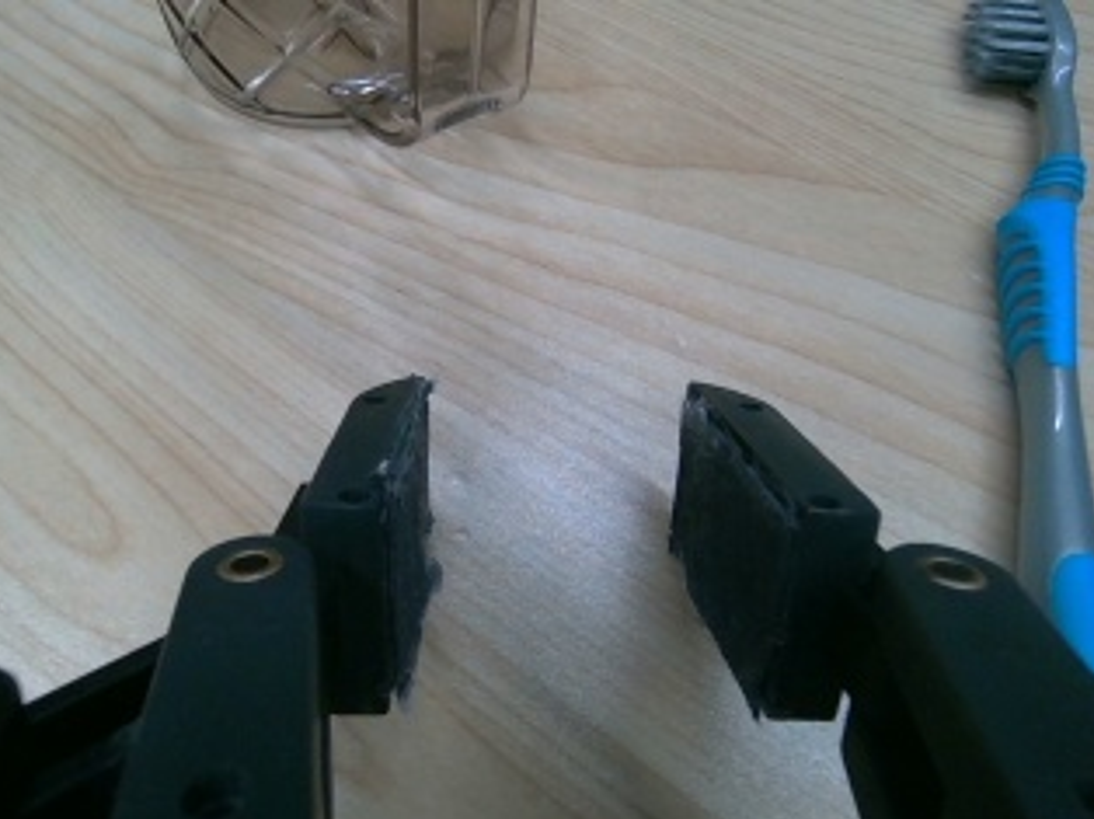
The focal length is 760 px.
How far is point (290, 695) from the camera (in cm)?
5.3
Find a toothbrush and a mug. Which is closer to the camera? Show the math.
Toothbrush: at (1039, 315), depth ≈ 11.7 cm
Mug: at (350, 60), depth ≈ 14.0 cm
Comparison: 11.7 < 14.0
Closer to the camera: toothbrush
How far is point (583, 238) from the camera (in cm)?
13.9
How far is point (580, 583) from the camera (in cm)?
10.6
